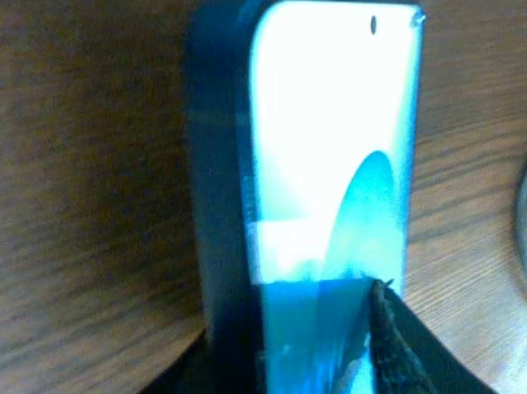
Input: The phone within 2 centimeters of the fingers' ends?
Output: no
